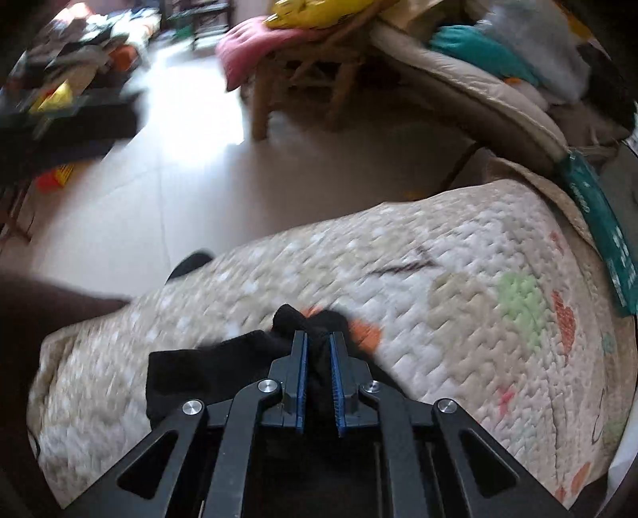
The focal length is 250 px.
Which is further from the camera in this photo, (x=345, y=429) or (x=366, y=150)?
(x=366, y=150)

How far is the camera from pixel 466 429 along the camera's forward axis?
5.0cm

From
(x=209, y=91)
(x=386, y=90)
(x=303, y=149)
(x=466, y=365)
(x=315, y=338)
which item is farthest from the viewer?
(x=386, y=90)

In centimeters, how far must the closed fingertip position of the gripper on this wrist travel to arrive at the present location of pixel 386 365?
5.3

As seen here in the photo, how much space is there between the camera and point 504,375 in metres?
0.157

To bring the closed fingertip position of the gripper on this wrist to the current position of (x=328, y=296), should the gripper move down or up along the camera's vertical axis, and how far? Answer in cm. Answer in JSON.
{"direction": "up", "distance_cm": 2.1}

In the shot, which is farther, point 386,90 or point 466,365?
point 386,90

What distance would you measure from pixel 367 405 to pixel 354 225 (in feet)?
0.562

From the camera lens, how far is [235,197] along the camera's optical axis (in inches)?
22.72

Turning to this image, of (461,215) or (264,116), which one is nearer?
(461,215)

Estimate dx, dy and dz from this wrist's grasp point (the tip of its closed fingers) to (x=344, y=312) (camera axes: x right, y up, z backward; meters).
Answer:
(0.018, 0.011, -0.032)

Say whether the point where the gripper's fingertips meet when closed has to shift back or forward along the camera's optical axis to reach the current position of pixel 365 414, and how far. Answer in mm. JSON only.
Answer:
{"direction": "back", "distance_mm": 63}

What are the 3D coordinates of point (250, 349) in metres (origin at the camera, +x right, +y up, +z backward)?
(-0.037, -0.043, -0.131)

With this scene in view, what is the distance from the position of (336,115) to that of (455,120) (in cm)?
41.3

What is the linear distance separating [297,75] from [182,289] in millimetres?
641

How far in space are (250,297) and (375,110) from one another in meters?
1.003

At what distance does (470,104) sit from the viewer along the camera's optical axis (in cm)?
30.5

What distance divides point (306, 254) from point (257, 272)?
4.1 centimetres

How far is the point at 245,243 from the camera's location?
0.535 meters

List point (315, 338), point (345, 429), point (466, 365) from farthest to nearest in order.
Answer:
point (466, 365), point (315, 338), point (345, 429)

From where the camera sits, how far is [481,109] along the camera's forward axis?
292mm

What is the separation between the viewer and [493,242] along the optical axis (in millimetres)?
206

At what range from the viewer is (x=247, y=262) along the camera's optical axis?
0.194 metres

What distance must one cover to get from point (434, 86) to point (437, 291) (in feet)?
1.502

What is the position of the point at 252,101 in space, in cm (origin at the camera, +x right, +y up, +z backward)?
(-17.7, 48.8, -54.7)

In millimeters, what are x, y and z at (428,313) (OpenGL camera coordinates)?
(85, -30, -168)

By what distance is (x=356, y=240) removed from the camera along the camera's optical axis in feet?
0.666
